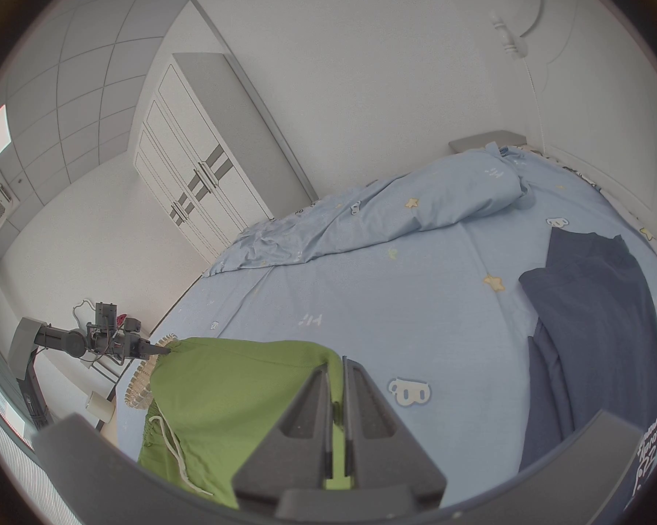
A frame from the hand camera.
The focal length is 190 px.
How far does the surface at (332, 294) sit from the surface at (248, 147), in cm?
132.0
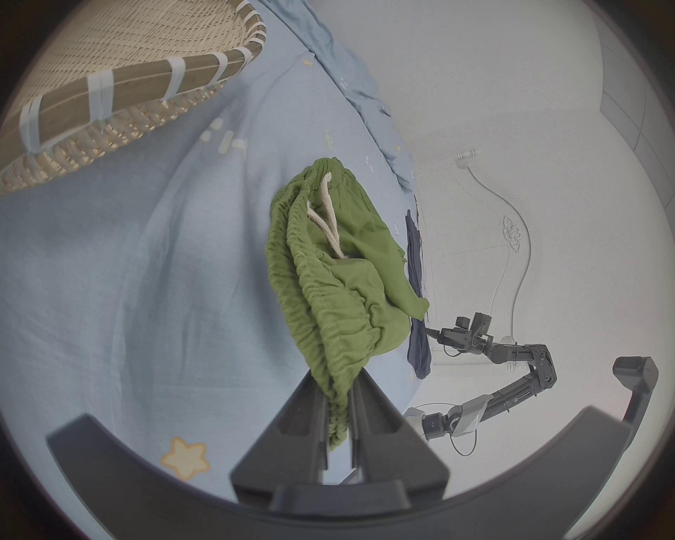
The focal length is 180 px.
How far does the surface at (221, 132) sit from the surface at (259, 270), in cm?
12.7
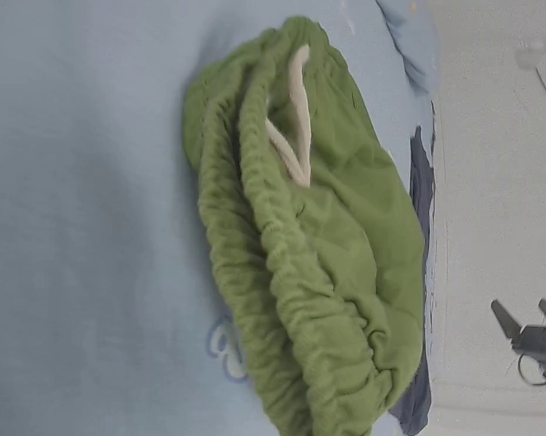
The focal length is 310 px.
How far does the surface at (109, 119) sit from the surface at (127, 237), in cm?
4.7
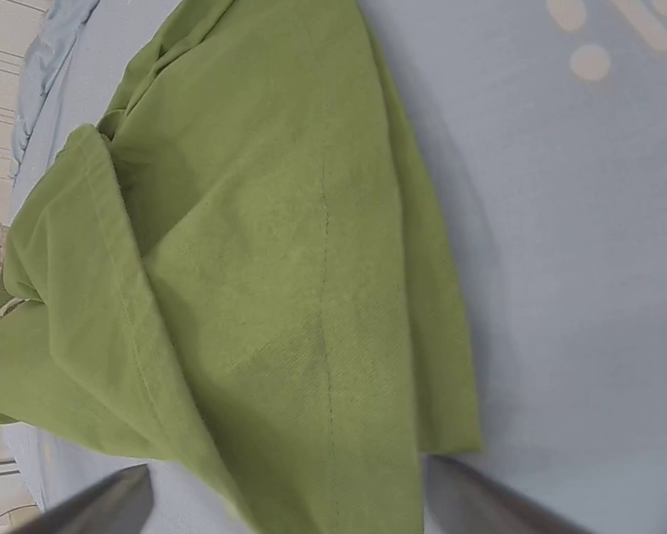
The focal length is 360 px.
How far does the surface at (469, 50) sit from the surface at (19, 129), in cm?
124.6
